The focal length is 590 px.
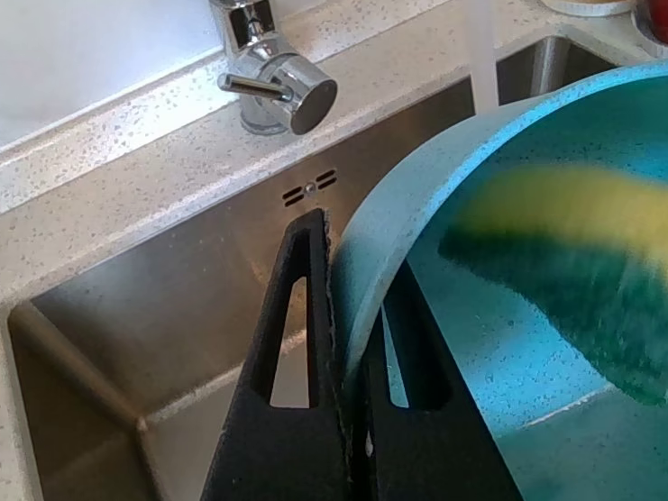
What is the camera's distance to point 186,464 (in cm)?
51.3

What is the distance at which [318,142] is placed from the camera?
447 mm

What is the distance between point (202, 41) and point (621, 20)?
33.2 centimetres

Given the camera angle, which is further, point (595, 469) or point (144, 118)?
point (144, 118)

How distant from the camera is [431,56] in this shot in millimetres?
493

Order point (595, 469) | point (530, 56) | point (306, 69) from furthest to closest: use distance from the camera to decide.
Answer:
1. point (530, 56)
2. point (306, 69)
3. point (595, 469)

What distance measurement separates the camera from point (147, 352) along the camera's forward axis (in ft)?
1.576

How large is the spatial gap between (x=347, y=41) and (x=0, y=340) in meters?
0.363

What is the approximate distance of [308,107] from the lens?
1.299ft

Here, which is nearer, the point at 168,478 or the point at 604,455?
the point at 604,455

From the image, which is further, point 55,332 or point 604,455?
point 55,332

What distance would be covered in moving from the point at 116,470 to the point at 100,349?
0.097 m

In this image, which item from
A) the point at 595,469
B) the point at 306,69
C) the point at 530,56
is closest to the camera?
the point at 595,469

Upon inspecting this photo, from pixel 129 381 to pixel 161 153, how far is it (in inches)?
7.85

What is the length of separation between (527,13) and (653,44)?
0.351 feet

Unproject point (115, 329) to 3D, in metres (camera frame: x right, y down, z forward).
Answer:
(-0.176, 0.064, 0.448)

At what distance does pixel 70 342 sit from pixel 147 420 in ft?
0.452

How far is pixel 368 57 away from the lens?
19.63 inches

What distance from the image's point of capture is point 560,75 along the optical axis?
0.519 meters

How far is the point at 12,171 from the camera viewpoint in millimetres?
426

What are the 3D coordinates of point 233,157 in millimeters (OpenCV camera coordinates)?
(-80, -72, 448)

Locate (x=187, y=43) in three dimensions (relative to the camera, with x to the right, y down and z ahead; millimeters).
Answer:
(-117, -162, 449)

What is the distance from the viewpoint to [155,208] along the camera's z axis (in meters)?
0.423
